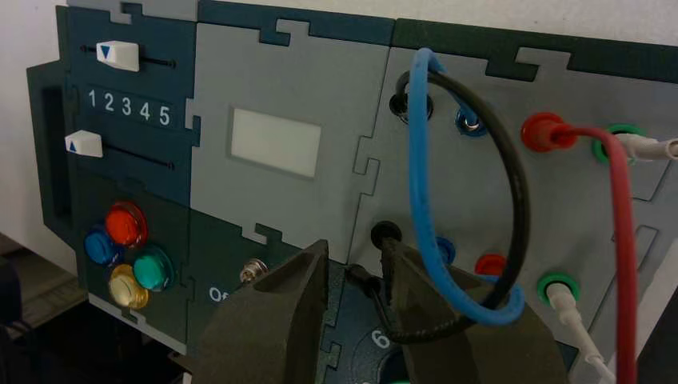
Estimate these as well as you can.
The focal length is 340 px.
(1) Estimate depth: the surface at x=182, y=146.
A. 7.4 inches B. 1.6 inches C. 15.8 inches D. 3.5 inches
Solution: A. 7.4 inches
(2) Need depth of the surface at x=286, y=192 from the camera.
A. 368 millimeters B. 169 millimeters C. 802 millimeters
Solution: B. 169 millimeters
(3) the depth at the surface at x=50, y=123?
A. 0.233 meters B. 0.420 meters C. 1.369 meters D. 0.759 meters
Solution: A. 0.233 meters
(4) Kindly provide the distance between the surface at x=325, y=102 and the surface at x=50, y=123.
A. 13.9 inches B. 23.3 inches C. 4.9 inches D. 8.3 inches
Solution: D. 8.3 inches
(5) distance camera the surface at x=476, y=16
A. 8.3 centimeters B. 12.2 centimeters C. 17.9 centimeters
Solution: B. 12.2 centimeters
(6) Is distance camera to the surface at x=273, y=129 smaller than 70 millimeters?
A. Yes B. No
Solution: B. No
